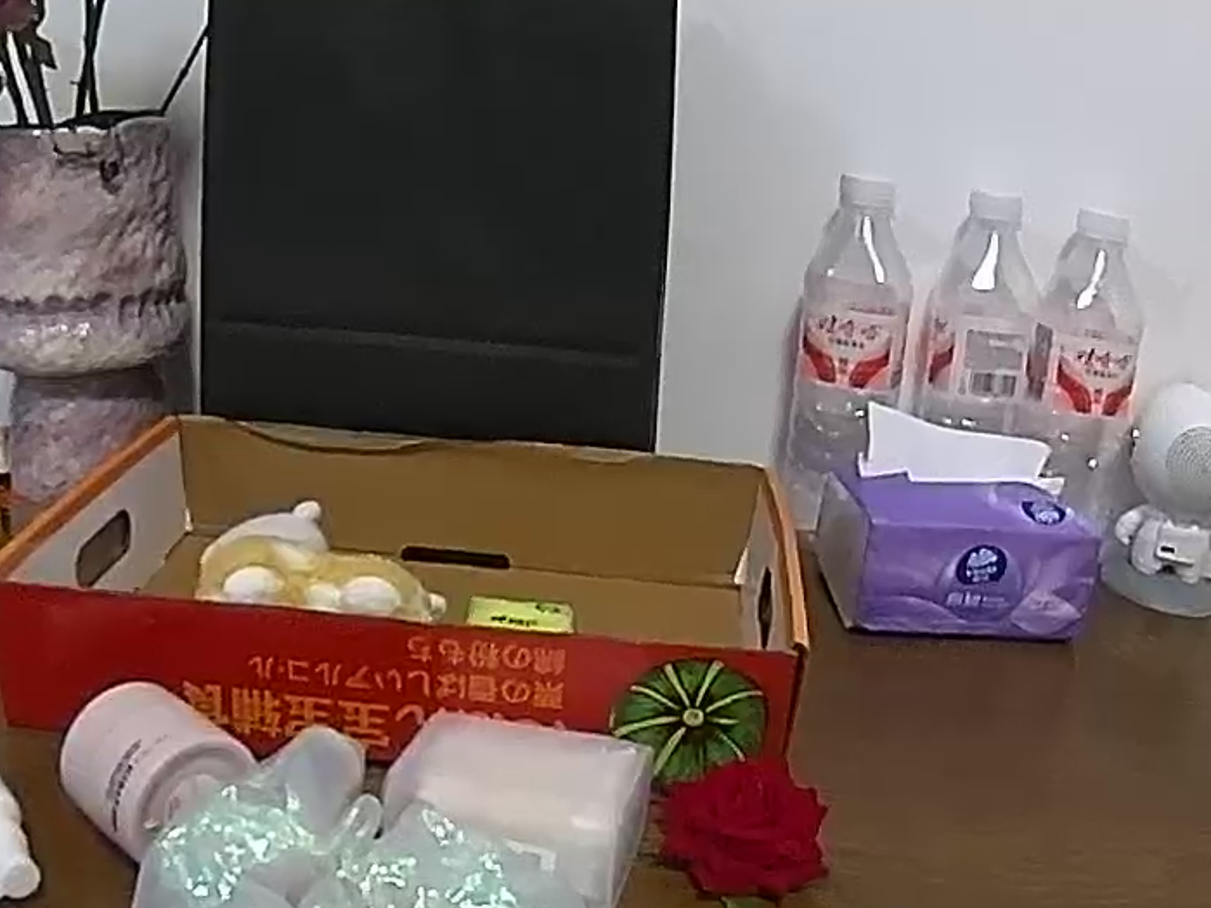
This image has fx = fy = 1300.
(1) A helper must lay a rope straight from the camera to one object. Which requires the longest rope, the red rose at 742,827 or the white bottle at 856,288?
A. the white bottle B. the red rose
Solution: A. the white bottle
(2) Moving the red rose at 742,827 and the white bottle at 856,288 only sideways so that one eclipses the other as seen from the camera, which gets eclipsed, the white bottle at 856,288 or the red rose at 742,827?
A. the red rose B. the white bottle
Solution: B. the white bottle
